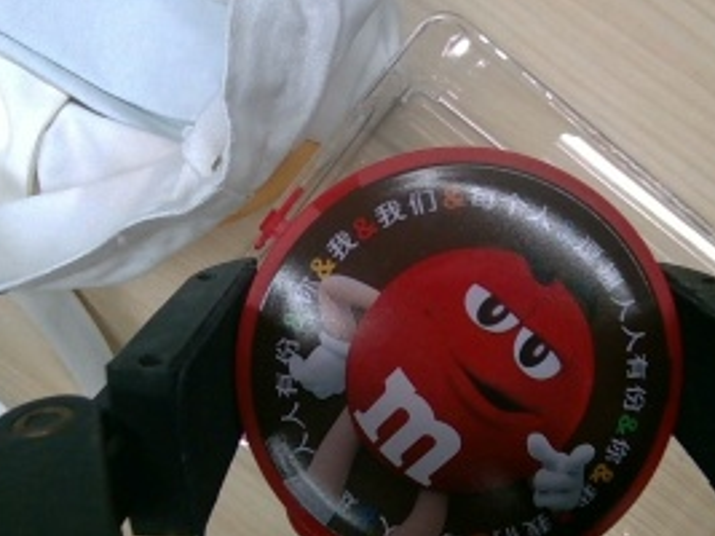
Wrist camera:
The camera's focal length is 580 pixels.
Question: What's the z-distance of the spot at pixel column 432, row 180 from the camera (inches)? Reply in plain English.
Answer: The camera is separated from the spot at pixel column 432, row 180 by 2.7in.

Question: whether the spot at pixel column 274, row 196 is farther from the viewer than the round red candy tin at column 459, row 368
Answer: yep

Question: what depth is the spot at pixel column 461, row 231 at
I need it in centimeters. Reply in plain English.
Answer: The spot at pixel column 461, row 231 sits 6.8cm from the camera.

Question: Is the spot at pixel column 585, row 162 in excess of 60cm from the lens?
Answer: nope

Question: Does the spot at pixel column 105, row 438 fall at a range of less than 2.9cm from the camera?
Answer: nope

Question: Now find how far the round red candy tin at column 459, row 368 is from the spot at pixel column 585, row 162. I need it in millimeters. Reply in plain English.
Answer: Between the spot at pixel column 585, row 162 and the round red candy tin at column 459, row 368, the distance is 229mm.

